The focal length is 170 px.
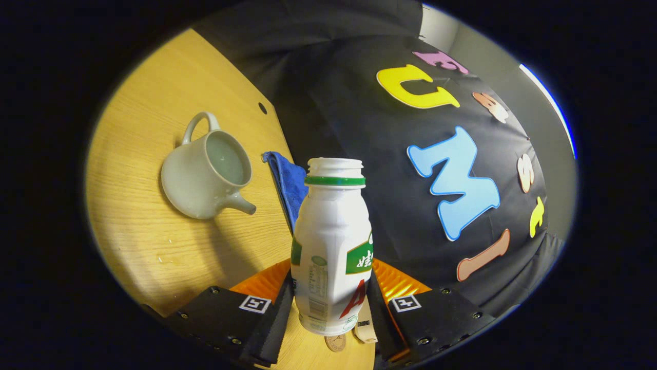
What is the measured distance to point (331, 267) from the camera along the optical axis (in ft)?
0.262

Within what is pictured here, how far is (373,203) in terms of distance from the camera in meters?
0.449

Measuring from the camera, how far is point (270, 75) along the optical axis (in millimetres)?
533

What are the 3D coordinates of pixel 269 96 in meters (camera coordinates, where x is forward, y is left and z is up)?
(0.572, 0.264, 0.455)

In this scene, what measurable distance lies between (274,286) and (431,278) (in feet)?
1.863

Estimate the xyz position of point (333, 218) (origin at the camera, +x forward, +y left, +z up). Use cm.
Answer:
(8.4, -0.2, -1.8)

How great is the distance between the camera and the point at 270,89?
566mm

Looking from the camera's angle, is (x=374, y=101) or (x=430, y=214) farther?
(x=374, y=101)

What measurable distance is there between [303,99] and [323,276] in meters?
0.642

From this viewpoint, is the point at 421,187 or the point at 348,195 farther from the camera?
the point at 421,187

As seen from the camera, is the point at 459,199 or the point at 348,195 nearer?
the point at 348,195

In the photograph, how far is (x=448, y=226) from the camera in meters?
0.395

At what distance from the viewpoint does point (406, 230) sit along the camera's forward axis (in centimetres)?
42.2

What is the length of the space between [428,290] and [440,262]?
19.33 inches

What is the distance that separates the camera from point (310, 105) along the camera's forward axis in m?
0.525

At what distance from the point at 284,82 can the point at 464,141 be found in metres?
0.766

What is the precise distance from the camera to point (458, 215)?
0.389m
